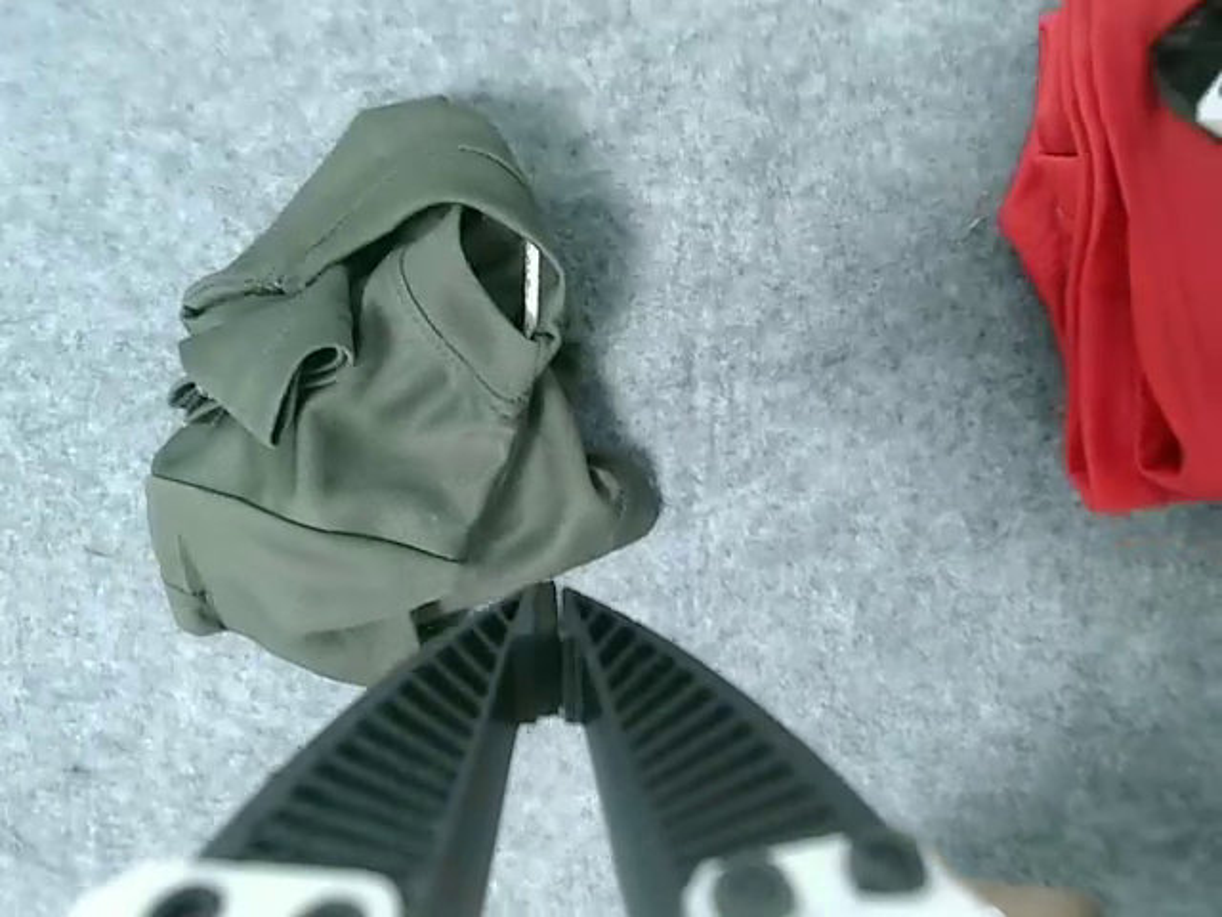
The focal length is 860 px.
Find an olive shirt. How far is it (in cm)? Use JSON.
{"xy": [379, 469], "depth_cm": 23.7}
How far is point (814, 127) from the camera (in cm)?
25.6
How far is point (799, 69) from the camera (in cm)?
25.7
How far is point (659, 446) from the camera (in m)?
0.268
